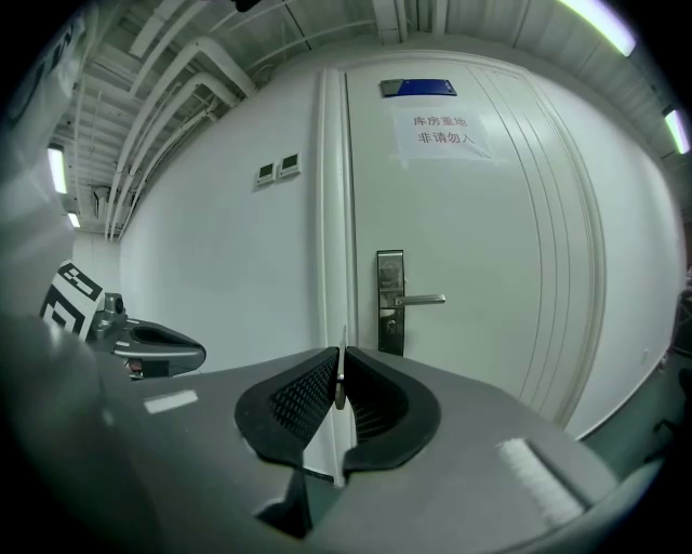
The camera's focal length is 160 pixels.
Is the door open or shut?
Shut

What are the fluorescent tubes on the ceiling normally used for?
Lighting the room

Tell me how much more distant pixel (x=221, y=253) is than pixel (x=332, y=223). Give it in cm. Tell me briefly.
It's 15.8 cm deeper.

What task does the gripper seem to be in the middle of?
Unlocking a door with a key

